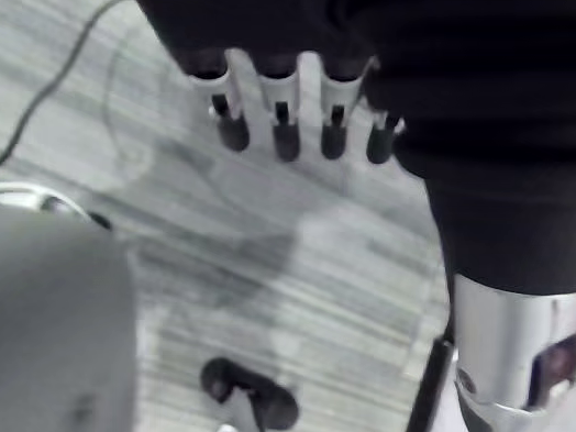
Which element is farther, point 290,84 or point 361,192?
point 361,192

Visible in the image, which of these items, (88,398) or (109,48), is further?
(109,48)

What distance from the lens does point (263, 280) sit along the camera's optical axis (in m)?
0.609

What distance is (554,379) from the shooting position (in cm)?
6.7

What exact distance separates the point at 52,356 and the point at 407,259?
639mm

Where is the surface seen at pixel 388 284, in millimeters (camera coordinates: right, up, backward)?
(210, -143, -676)

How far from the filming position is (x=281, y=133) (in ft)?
0.554

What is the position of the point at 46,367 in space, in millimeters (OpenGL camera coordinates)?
(-114, -72, -165)

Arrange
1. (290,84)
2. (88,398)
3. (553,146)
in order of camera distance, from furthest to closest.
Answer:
(88,398) → (290,84) → (553,146)

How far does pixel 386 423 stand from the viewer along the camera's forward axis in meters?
0.664

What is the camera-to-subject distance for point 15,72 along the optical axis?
1.735 ft

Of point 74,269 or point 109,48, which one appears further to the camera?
point 109,48

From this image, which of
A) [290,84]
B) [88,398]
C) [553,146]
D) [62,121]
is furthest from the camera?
[62,121]

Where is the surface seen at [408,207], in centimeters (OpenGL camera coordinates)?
(25.8, 1.8, -69.6)

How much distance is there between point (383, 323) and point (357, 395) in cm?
14.9

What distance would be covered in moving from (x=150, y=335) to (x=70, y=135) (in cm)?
33.6

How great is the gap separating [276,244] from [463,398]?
0.536 metres

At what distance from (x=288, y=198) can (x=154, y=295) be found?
11.07 inches

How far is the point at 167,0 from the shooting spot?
6.4cm

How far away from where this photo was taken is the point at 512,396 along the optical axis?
73 millimetres

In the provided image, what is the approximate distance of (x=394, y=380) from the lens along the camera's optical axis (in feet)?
2.204

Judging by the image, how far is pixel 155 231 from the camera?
56.5 cm

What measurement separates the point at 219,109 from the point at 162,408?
56.5 centimetres
